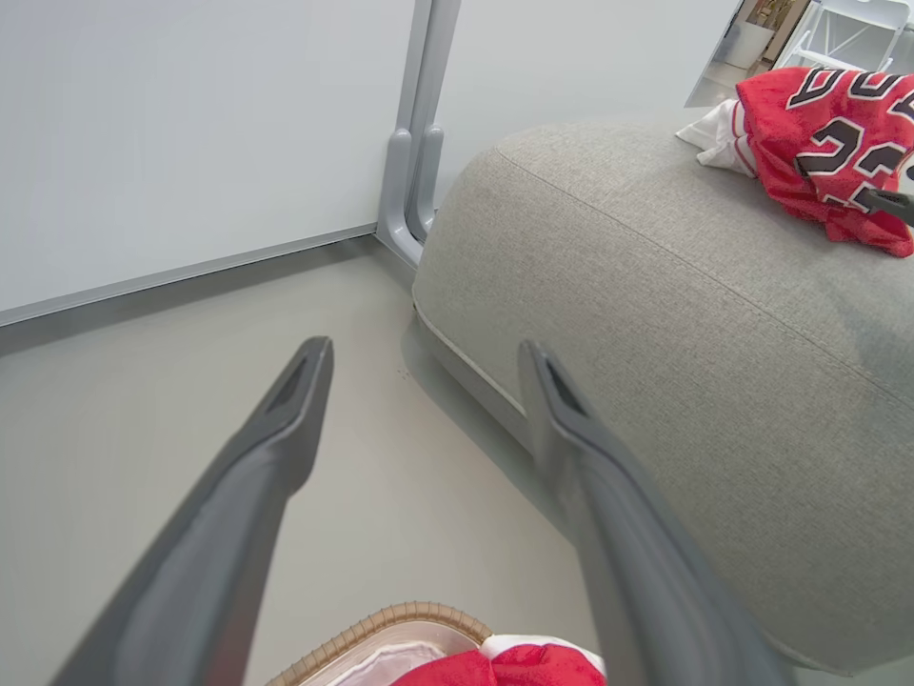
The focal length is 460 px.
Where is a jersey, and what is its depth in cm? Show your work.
Pixel: (841, 122)
Edges: (814, 219), (847, 70)
Size in the image = sqrt((847 - 814)**2 + (219 - 70)**2) = 153 px
True size ~ 11.2 cm
Distance from the camera = focal length * true size / size in the image = 460 * 11.2 / 153 = 33.7 cm
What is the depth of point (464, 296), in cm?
52.6
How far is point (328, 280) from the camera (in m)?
0.832
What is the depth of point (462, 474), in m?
0.592
